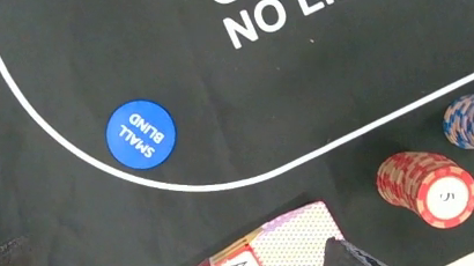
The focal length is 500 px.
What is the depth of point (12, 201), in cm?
35.8
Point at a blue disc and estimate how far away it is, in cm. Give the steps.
Location: (140, 133)
Edges: (106, 134), (175, 134)
Size in the image = 175 − 106 = 69 px
Actual size ≈ 4.8 cm
Depth = focal length × actual size / size in the image = 500 × 4.8 / 69 = 34.8 cm
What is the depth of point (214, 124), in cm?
35.9
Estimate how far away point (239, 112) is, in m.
0.360
